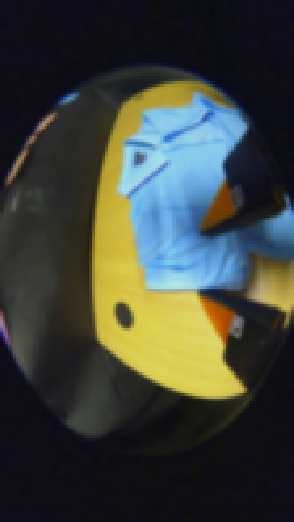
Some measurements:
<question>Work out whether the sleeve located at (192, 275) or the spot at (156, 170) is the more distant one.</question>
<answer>spot at (156, 170)</answer>
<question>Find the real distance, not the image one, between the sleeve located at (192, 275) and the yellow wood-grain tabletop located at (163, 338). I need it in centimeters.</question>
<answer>10.4</answer>
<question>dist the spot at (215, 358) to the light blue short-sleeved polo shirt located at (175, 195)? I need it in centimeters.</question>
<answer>23.2</answer>
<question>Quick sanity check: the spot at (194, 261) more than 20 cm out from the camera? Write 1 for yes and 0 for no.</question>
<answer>0</answer>
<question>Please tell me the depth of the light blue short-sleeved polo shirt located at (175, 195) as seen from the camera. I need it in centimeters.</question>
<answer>16.2</answer>
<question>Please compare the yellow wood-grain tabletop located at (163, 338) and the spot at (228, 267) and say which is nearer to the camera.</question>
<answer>spot at (228, 267)</answer>
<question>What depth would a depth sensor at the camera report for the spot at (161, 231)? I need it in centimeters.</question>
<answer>17.5</answer>
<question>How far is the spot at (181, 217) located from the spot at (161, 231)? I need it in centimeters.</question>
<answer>3.6</answer>
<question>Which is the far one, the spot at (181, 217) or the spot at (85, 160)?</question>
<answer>spot at (85, 160)</answer>
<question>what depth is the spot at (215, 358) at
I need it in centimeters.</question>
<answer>11.3</answer>
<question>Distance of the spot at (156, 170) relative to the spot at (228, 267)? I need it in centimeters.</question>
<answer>18.7</answer>
